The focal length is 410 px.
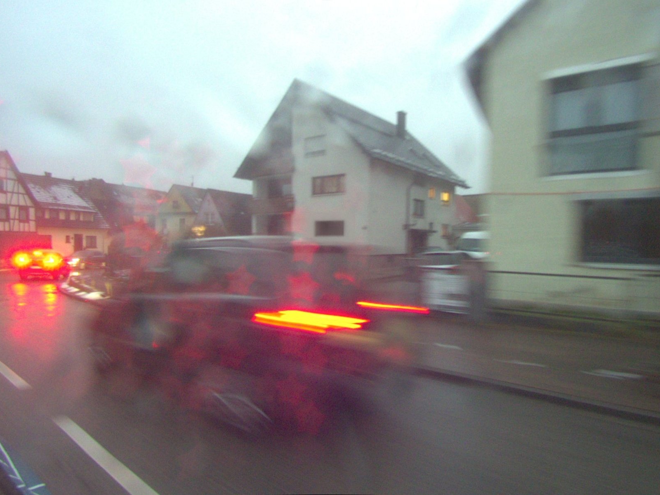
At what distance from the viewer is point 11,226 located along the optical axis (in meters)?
33.5

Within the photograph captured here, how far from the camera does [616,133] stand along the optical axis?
8463 millimetres

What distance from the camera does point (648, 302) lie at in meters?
8.14

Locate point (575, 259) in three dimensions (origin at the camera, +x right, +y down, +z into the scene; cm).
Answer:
(527, 24, 885)

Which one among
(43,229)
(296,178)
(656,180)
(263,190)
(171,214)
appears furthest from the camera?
(171,214)

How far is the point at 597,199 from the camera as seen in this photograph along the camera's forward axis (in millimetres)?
8617

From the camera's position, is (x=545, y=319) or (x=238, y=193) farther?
(x=238, y=193)

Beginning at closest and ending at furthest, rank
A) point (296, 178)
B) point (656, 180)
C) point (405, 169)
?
point (656, 180) < point (405, 169) < point (296, 178)

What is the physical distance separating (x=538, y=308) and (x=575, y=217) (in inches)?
82.5

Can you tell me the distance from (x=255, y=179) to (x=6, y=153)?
2018cm

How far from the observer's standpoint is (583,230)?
8826 mm

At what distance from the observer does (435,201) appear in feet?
110

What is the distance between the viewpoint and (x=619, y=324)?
673cm

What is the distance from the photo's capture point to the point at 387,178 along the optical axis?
2737 centimetres

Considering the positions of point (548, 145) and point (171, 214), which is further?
point (171, 214)

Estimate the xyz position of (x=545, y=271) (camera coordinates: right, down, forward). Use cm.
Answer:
(477, 52, 914)

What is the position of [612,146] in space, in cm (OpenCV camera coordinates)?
(582, -203, 850)

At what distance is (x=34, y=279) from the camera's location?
23.0 metres

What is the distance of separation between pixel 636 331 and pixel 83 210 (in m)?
50.8

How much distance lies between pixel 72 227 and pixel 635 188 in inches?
1959

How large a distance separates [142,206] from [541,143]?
62.1 metres

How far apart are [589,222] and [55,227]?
47.8 m

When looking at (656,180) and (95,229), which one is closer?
(656,180)
